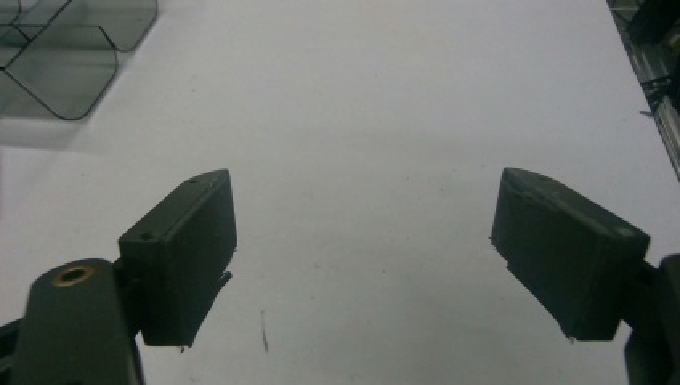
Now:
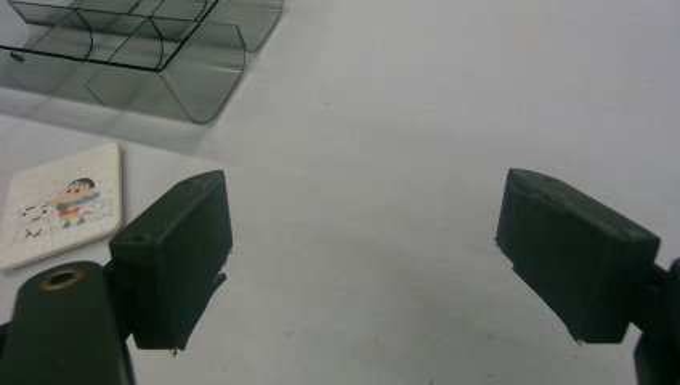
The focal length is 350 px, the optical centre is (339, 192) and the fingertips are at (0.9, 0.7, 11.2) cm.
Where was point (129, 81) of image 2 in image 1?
out of view
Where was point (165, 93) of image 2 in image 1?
[21, 93]
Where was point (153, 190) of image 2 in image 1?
[25, 187]
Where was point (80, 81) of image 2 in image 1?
out of view
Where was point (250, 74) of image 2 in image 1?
[125, 72]
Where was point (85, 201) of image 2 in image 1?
out of view
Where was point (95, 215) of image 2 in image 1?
out of view
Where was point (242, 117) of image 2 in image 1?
[116, 111]
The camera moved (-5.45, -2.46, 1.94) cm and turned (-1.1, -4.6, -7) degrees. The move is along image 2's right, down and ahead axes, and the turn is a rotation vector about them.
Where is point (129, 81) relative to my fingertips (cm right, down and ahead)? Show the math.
Same point in image 1: out of view, so can't triangulate
Depth by eye: about 16.3 cm
Right of the camera = (x - centre x) * depth / focal length = (129 - 339) * 16.3 / 350 = -9.8 cm
Down from the camera = (y - centre y) * depth / focal length = (81 - 192) * 16.3 / 350 = -5.2 cm
Offset = (right, down, depth) - fingertips = (-9.8, -5.2, 16.3) - (0.9, 0.7, 11.2) = (-10.7, -5.9, 5.1) cm
Is that point where the fingertips would close? no
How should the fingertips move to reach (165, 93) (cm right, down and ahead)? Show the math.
Same point in image 1: (21, 93)
Lens distortion: small
With the camera's turn undone = (21, 93) rotated by (1.1, 4.6, 7) degrees = (81, 58)
Shift in x = 81 - 165 = -84 px
Pixels from centre = 81 - 339 = -258 px
Depth = (focal length * move right - pixels from centre * move ahead) / shift = (350 * (-5.45) - (-258) * 1.94) / (-84) = (-1907.5 - (-500.52)) / (-84) = -1406.98 / (-84) = 16.7 cm
Right of the camera = (x - centre x) * depth / focal length = (165 - 339) * 16.7 / 350 = -8.3 cm
Down from the camera = (y - centre y) * depth / focal length = (93 - 192) * 16.7 / 350 = -4.7 cm
Offset = (right, down, depth) - fingertips = (-8.3, -4.7, 16.7) - (0.9, 0.7, 11.2) = (-9.2, -5.4, 5.5) cm
Is that point where the fingertips would close? no
